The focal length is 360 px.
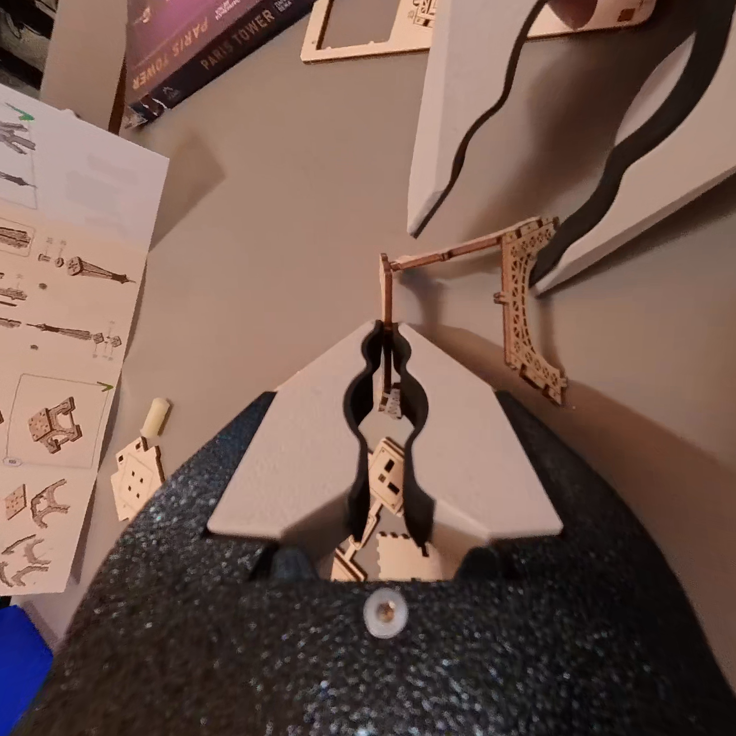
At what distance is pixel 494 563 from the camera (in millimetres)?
58

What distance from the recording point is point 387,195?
0.172m

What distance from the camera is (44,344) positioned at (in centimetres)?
25.6

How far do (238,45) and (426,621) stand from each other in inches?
11.70

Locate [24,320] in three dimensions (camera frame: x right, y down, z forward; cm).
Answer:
(-22.0, -3.1, 24.8)

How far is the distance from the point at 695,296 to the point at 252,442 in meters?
0.140

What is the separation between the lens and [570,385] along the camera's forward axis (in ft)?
0.420

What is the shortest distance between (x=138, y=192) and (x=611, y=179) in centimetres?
24.8

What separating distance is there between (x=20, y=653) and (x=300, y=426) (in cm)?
38.8

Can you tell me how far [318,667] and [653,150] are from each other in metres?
0.122

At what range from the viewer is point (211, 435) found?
0.742ft

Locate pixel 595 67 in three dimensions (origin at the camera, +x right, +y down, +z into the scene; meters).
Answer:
(0.084, -0.111, 0.128)

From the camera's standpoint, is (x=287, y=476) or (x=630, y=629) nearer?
(x=630, y=629)

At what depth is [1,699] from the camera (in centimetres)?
26.6

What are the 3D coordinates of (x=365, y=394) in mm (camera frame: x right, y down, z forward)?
(0, 8, 105)

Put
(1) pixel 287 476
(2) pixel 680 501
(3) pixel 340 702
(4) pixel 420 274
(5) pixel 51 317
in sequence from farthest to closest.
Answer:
(5) pixel 51 317 > (4) pixel 420 274 > (2) pixel 680 501 > (1) pixel 287 476 > (3) pixel 340 702

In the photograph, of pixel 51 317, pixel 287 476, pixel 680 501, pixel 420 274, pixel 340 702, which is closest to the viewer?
pixel 340 702

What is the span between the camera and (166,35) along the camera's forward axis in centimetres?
24.3

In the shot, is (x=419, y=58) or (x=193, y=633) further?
(x=419, y=58)

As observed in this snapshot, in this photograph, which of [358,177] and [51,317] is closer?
[358,177]

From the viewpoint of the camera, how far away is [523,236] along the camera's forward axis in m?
0.120

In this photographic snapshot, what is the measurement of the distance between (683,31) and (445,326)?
4.97 inches

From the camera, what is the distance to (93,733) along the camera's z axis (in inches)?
1.67
